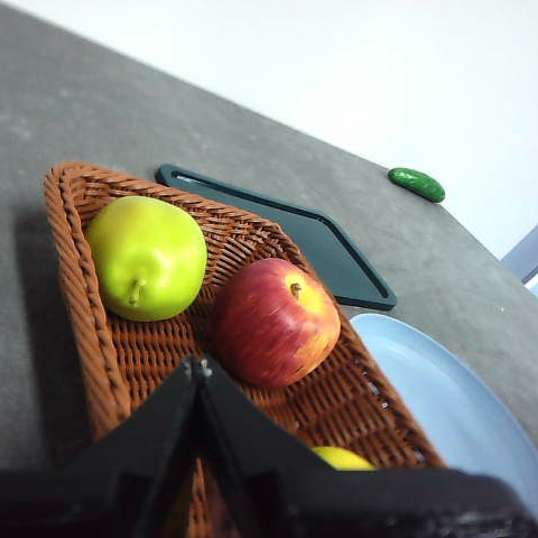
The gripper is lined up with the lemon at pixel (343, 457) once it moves 0.07 metres to the right and 0.09 metres down.
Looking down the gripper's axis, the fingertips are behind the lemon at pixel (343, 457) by 0.08 metres.
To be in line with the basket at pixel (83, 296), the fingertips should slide 0.05 metres to the left.
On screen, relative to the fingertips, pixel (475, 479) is lower.
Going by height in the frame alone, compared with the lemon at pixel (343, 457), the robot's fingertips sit higher.
